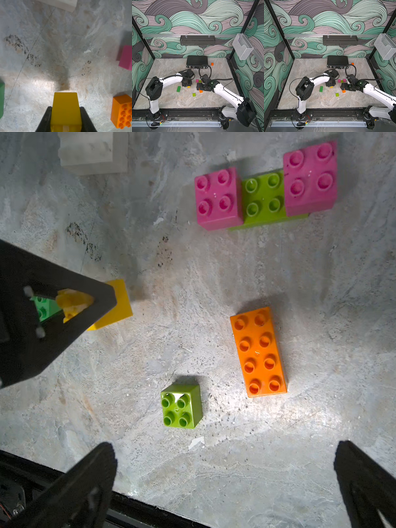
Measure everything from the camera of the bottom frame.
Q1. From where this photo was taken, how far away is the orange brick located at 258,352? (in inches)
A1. From where the picture was taken, the orange brick located at 258,352 is about 6.8 inches away.

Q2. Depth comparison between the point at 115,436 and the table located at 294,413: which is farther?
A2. As for the point at 115,436 and the table located at 294,413, the farther away is the point at 115,436.

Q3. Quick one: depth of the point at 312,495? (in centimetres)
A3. From the lens, the point at 312,495 is about 18.7 centimetres away.

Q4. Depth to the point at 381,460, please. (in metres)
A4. The camera is separated from the point at 381,460 by 0.163 metres.

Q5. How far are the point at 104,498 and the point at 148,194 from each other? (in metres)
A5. In the real scene, the point at 104,498 and the point at 148,194 are separated by 0.222 metres, point to point.

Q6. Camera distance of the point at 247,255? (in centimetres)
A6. The depth of the point at 247,255 is 18.8 centimetres.

